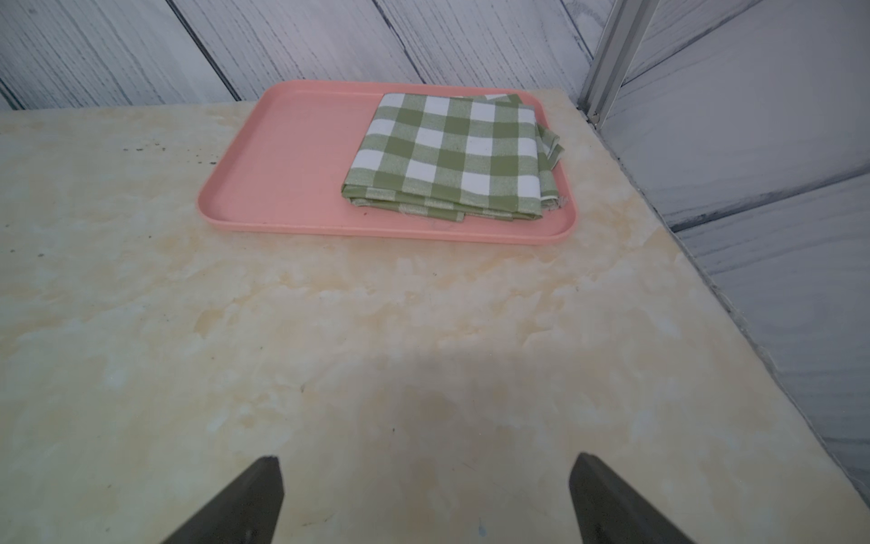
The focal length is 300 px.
Q1. Give a pixel on a pink tray, and its distance along the optical axis in cm.
A1. (282, 155), 27.7 cm

Q2. Locate the folded green-checked cloth and estimate the distance from the camera (cm).
A2. (452, 155), 26.2 cm

